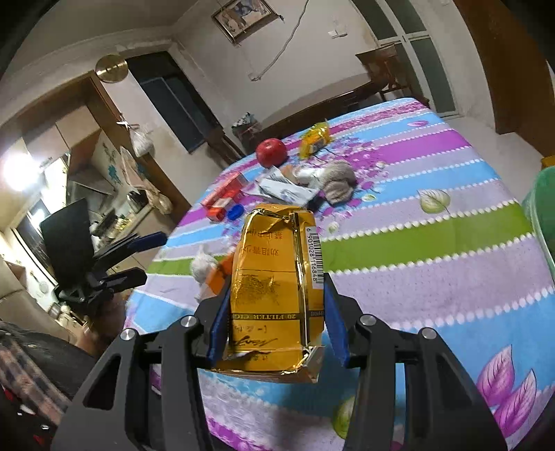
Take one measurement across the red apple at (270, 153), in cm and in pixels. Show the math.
Physical size ≈ 8.4 cm
Endpoints: (255, 155), (288, 151)
Size in pixels = √((288 - 255)² + (155 - 151)²) = 33 px
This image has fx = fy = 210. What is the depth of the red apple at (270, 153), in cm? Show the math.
Depth = focal length × physical size / size in pixels = 210 × 8.4 / 33 = 53.5 cm
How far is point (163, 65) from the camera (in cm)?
155.8
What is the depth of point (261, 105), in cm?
208.2
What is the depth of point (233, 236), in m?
0.374
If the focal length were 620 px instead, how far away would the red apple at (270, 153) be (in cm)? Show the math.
Depth = focal length × physical size / size in pixels = 620 × 8.4 / 33 = 157.8 cm
